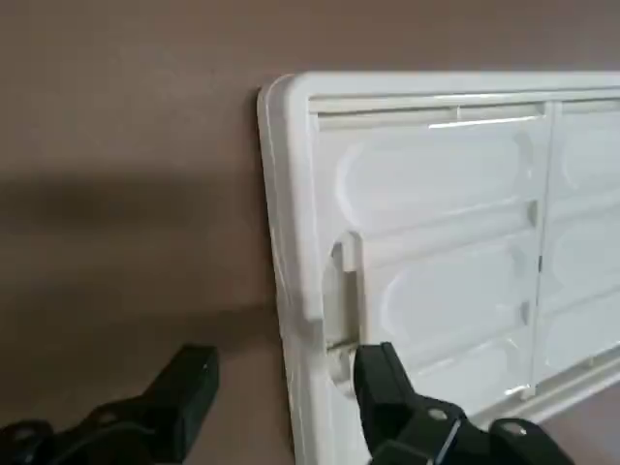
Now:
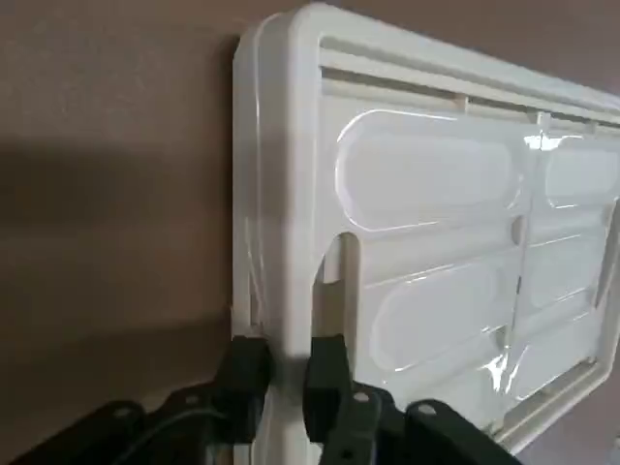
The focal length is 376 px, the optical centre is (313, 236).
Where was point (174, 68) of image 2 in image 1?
[214, 121]
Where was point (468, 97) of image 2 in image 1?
[460, 107]
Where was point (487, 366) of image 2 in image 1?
[511, 340]
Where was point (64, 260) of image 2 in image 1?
[153, 262]
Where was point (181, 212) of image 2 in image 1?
[228, 223]
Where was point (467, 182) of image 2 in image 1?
[468, 178]
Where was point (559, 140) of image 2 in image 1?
[574, 125]
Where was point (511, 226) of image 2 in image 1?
[528, 210]
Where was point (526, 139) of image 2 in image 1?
[533, 130]
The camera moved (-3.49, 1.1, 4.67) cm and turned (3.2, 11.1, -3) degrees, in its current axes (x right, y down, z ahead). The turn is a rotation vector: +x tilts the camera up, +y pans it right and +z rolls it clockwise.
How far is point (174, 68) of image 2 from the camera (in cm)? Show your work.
Match in image 1: (214, 121)
Lens distortion: small
Corrected for the turn = (214, 121) rotated by (-3.2, -11.1, 3) degrees = (139, 129)
Parallax in y = 129 - 68 = 61 px
Pixels from centre = 129 - 236 = -107 px
Depth = (focal length × move down - pixels from centre × move ahead) / parallax = (376 × 1.1 - (-107) × 4.67) / 61 = (413.6 - (-499.69)) / 61 = 913.29 / 61 = 15.0 cm
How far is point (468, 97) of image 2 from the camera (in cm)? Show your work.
Match in image 1: (460, 107)
Lens distortion: small
Corrected for the turn = (460, 107) rotated by (-3.2, -11.1, 3) degrees = (385, 142)
Parallax in x = 385 - 468 = -83 px
Pixels from centre = 385 - 313 = 72 px
Depth = (focal length × move right - pixels from centre × move ahead) / parallax = (376 × (-3.49) - 72 × 4.67) / (-83) = (-1312.24 - 336.24) / (-83) = -1648.48 / (-83) = 19.9 cm
